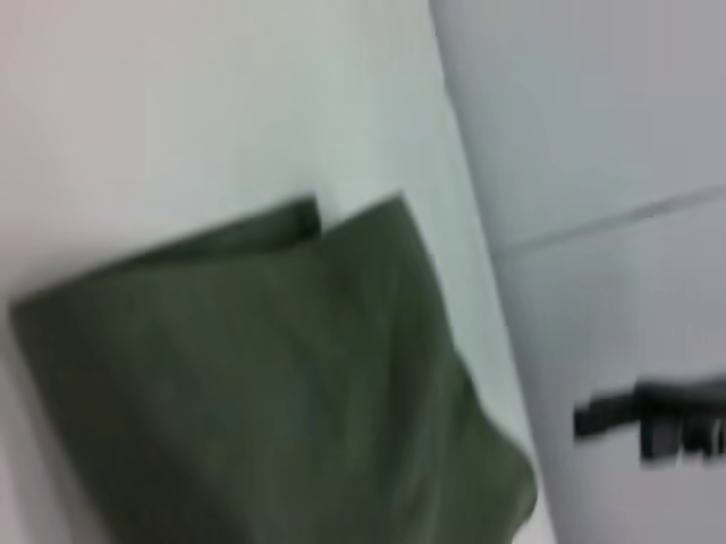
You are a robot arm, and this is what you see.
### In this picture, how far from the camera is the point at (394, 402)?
32.9 cm

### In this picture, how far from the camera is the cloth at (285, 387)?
26.4 cm

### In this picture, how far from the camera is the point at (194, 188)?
29.9 cm

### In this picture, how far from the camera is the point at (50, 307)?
19.8 cm

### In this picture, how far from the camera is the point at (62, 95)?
24.1 cm

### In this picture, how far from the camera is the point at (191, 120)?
31.0 cm

